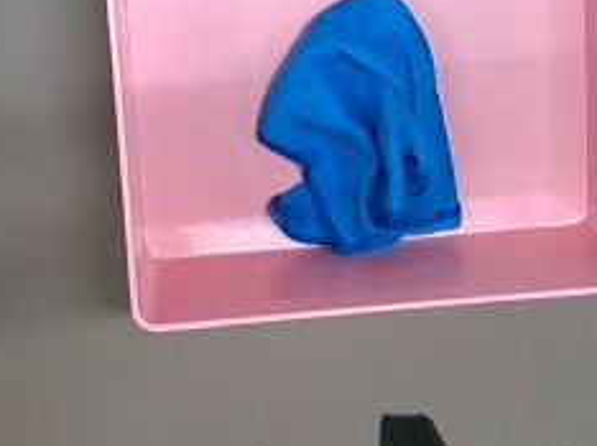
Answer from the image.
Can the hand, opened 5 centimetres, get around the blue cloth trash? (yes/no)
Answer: no
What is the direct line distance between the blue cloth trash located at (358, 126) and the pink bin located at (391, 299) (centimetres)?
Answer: 10.9
